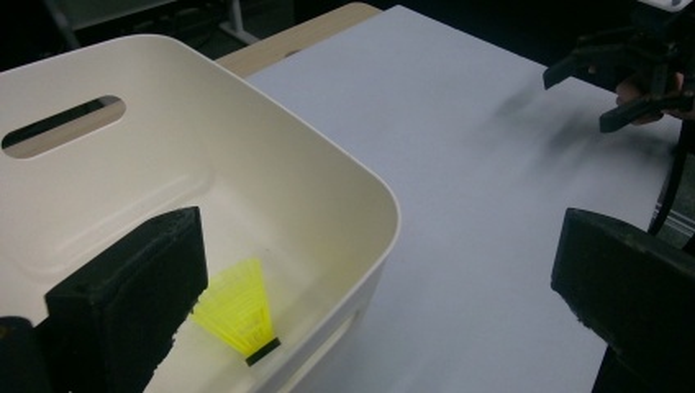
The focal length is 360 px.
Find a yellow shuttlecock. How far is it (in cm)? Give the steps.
Location: (230, 310)
Endpoints: (199, 324), (267, 307)
Apparent size = sqrt((267 - 199)^2 + (324 - 307)^2) = 70 px
Actual size ≈ 5.1 cm
Distance from the camera = focal length * actual size / apparent size = 360 * 5.1 / 70 = 26.2 cm
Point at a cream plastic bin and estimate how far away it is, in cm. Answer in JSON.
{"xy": [204, 146], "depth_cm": 33.9}
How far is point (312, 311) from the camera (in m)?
0.291
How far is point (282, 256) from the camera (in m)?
0.318
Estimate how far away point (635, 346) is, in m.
0.068
